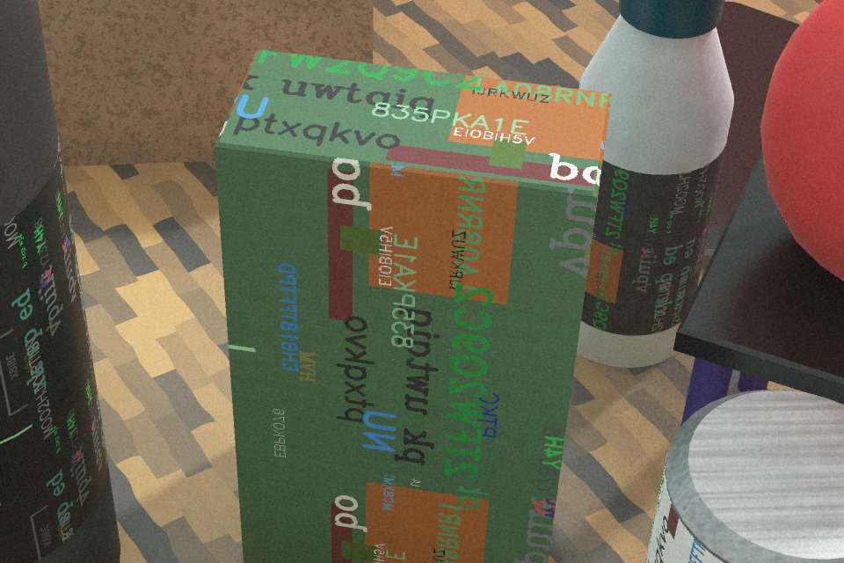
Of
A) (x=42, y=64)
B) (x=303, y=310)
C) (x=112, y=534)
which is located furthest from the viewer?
(x=112, y=534)

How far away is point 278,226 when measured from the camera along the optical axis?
0.370 metres

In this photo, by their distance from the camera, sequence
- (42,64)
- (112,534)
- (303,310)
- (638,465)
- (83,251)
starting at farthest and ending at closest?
(83,251), (638,465), (112,534), (303,310), (42,64)

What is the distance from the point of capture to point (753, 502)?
318 mm

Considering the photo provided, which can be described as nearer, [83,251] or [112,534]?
[112,534]

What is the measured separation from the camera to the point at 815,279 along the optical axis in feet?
1.256

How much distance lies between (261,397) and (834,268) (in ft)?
0.482

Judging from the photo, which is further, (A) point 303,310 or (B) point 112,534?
(B) point 112,534

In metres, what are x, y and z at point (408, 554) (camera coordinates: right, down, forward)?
(-0.004, 0.076, 0.443)

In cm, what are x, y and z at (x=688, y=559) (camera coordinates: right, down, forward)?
(5.4, 5.6, 32.2)

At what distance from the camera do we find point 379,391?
40.1cm

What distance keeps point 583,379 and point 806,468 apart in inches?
8.09

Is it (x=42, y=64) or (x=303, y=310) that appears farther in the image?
(x=303, y=310)

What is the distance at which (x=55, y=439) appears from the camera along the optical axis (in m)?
0.400

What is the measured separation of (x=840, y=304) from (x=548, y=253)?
0.072m

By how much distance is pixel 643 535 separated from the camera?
48.2cm

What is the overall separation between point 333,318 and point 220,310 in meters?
0.168

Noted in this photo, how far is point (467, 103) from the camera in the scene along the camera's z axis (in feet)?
1.218

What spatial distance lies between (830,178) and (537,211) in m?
0.063

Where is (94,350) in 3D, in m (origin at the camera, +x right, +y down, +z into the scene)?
(-0.109, 0.023, 0.532)

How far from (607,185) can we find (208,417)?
0.146 metres

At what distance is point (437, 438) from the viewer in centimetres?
40.9

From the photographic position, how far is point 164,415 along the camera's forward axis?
511 mm
